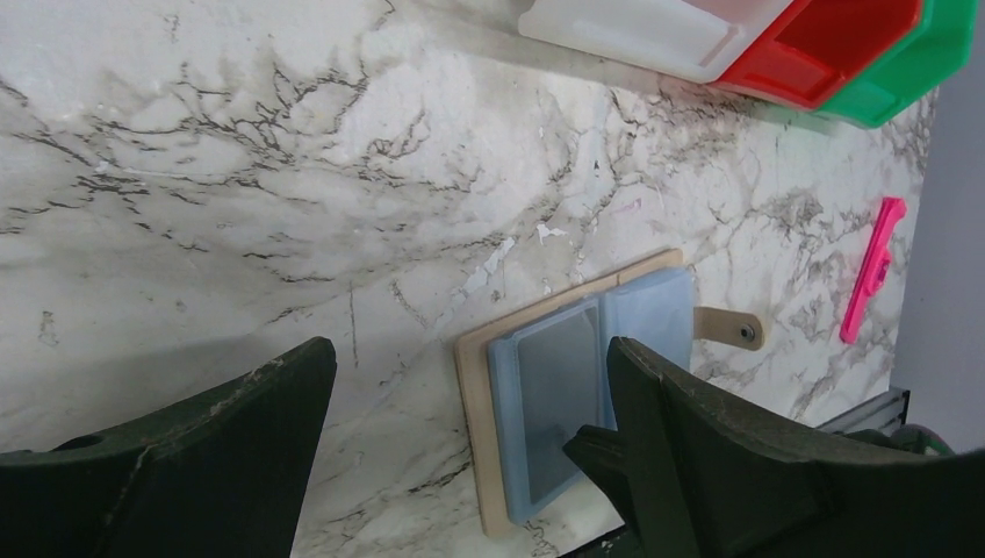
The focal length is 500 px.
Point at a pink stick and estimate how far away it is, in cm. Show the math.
Position in the image: (872, 267)
Opposite edges: (849, 343), (897, 198)
Apparent span = √((897 - 849)² + (343 - 198)²) = 153 px
Actual span ≈ 15.8 cm
Depth = focal length × actual span / apparent span = 500 × 15.8 / 153 = 51.6 cm
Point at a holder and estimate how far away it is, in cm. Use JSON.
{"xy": [476, 384], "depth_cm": 21.5}
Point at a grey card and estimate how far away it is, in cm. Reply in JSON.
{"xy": [558, 394], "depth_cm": 23.6}
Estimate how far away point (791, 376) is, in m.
0.433
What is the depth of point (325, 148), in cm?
16.6
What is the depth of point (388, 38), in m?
0.173
